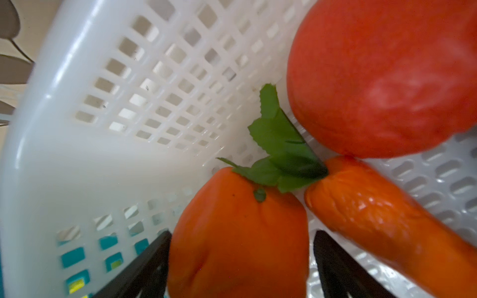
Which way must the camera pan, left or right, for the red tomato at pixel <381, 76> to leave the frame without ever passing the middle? left
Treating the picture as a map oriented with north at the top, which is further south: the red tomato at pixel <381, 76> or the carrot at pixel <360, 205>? the carrot
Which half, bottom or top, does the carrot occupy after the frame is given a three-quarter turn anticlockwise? bottom
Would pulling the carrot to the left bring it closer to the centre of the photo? yes
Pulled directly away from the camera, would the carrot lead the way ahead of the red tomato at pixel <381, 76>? yes
